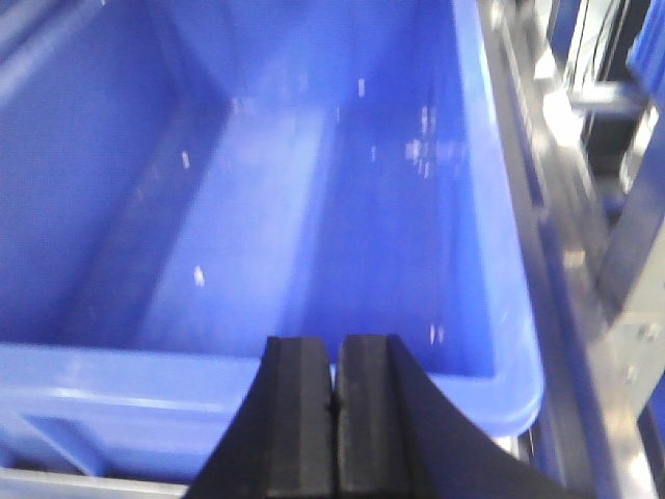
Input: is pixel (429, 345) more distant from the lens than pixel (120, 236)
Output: nope
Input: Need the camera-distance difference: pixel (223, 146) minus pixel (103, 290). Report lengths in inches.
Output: Estimated 5.2 in.
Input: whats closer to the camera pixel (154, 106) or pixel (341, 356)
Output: It looks like pixel (341, 356) is nearer.
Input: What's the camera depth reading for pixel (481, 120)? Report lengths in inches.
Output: 12.4 in from the camera.
